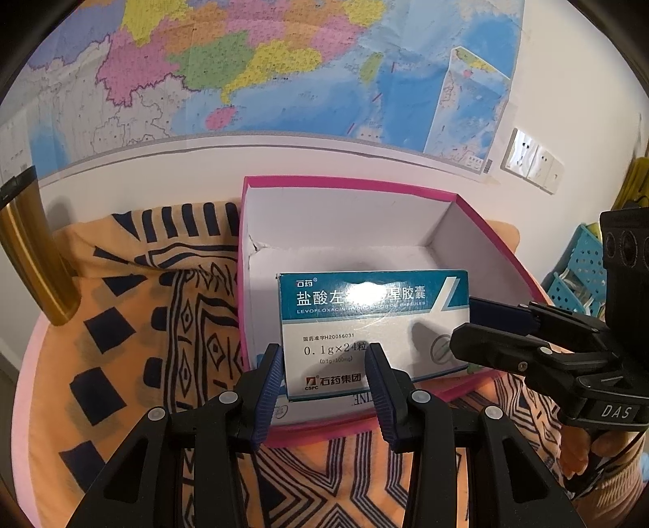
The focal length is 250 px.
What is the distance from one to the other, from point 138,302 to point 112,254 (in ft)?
0.292

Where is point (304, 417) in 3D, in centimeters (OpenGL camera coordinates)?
(-1.6, -9.8, -16.8)

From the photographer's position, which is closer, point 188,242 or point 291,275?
point 291,275

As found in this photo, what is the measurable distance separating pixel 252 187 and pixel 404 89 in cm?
22.7

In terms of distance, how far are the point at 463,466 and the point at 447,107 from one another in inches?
16.98

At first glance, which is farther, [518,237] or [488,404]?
[518,237]

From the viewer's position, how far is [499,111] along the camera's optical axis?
25.1cm

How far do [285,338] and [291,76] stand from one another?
0.274 metres

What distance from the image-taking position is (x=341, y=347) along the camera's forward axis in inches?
4.78

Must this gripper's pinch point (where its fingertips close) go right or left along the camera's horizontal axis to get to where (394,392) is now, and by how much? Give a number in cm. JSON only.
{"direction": "right", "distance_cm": 2.4}

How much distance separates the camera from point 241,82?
198 mm

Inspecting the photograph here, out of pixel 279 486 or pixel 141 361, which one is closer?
pixel 279 486

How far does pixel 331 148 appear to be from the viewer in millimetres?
282

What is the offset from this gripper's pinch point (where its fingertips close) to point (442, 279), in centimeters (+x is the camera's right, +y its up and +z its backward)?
(6.9, 3.9, -0.6)

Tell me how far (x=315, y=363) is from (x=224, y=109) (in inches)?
11.07

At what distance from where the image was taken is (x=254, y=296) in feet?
0.866

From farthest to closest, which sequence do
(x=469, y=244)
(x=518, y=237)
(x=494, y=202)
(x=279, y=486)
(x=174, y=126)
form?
(x=518, y=237) → (x=494, y=202) → (x=469, y=244) → (x=174, y=126) → (x=279, y=486)

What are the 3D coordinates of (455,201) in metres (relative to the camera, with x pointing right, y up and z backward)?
(0.188, 0.122, -0.313)

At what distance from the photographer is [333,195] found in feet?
0.908

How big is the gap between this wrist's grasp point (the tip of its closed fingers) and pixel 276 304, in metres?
0.143

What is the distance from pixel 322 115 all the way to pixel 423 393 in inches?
11.69

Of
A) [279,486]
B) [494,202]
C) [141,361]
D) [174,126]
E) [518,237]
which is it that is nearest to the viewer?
[279,486]

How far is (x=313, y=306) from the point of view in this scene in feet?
0.396

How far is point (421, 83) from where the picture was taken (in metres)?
0.225

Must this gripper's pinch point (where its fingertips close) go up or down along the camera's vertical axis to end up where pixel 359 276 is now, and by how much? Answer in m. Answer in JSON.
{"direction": "up", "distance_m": 0.039}

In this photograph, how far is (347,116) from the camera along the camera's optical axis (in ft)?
0.831

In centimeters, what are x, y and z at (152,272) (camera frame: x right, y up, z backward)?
(-22.4, 1.7, -26.8)
